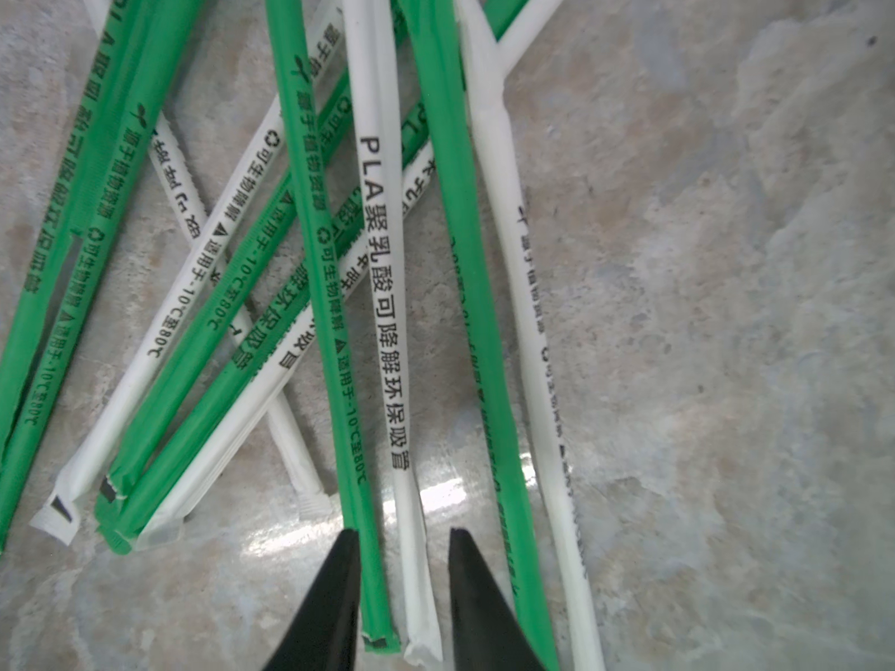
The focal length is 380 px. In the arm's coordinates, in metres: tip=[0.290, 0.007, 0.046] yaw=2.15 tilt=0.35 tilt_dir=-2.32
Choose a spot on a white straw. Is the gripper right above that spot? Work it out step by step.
White straw: at (493, 136)
Spot straight below the gripper: (425, 478)
Gap right in the picture: about 0.018 m
Gap up in the picture: about 0.098 m
Picture right, in the arm's axes = (cos(yaw), sin(yaw)) = (cos(2.15), sin(2.15)) = (-0.547, 0.837)
Picture up, in the arm's axes = (-sin(yaw), cos(yaw)) = (-0.837, -0.547)
Move = gap right * picture right + gap up * picture up = 0.018 * (-0.547, 0.837) + 0.098 * (-0.837, -0.547) = (-0.092, -0.039) m
New position = tip + move = (0.290, 0.007) + (-0.092, -0.039) = (0.198, -0.032) m
Distance to move = sqrt((-0.092)^2 + (-0.039)^2) = 0.100 m
Lined up (within 0.02 m)? 0.100 >= 0.02, so no
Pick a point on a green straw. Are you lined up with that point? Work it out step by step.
Green straw: at (444, 110)
Spot straight below the gripper: (425, 478)
Gap right in the picture: about 0.005 m
Gap up in the picture: about 0.103 m
Picture right, in the arm's axes = (cos(yaw), sin(yaw)) = (cos(2.15), sin(2.15)) = (-0.547, 0.837)
Picture up, in the arm's axes = (-sin(yaw), cos(yaw)) = (-0.837, -0.547)
Move = gap right * picture right + gap up * picture up = 0.005 * (-0.547, 0.837) + 0.103 * (-0.837, -0.547) = (-0.089, -0.052) m
New position = tip + move = (0.290, 0.007) + (-0.089, -0.052) = (0.201, -0.045) m
Distance to move = sqrt((-0.089)^2 + (-0.052)^2) = 0.103 m
Lined up (within 0.02 m)? 0.103 >= 0.02, so no
